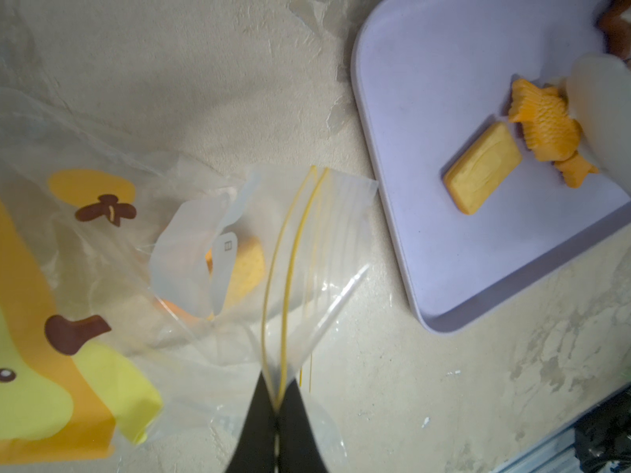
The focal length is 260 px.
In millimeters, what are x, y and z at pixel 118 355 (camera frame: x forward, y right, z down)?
(143, -116, 66)

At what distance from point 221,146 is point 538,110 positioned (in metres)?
0.222

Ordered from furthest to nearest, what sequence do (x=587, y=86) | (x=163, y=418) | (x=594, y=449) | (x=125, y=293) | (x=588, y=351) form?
(x=594, y=449) → (x=588, y=351) → (x=587, y=86) → (x=163, y=418) → (x=125, y=293)

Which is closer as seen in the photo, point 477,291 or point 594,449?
point 477,291

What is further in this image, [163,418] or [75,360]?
[163,418]

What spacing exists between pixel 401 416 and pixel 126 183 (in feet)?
0.884

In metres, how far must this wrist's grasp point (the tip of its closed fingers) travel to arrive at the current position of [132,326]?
0.106

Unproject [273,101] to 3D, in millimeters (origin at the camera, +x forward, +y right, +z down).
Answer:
(150, -25, -73)

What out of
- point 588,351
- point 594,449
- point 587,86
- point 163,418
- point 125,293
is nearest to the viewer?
point 125,293

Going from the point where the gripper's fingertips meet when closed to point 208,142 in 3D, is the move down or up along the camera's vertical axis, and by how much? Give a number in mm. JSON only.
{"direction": "up", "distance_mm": 98}

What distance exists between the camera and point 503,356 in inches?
10.71

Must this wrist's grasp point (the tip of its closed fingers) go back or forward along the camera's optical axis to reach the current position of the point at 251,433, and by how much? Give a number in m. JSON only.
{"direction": "back", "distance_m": 0.030}

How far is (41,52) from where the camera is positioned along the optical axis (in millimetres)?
107

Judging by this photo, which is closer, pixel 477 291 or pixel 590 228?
pixel 477 291

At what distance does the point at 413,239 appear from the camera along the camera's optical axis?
0.205 meters

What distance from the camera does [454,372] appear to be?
25.4 centimetres

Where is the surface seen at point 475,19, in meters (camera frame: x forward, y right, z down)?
(0.185, 0.103, -0.133)

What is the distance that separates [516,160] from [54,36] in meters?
0.290

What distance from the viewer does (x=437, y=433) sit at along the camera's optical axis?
26.5 centimetres

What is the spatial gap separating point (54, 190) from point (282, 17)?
0.486ft

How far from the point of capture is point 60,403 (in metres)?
0.137

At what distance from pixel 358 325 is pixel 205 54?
0.192m

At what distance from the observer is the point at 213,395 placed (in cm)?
17.3

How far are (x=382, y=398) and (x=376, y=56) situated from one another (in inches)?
9.41

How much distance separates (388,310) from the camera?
0.698ft

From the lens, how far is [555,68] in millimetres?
217

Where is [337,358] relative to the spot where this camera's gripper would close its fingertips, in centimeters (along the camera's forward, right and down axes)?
(11.0, 2.7, 3.8)
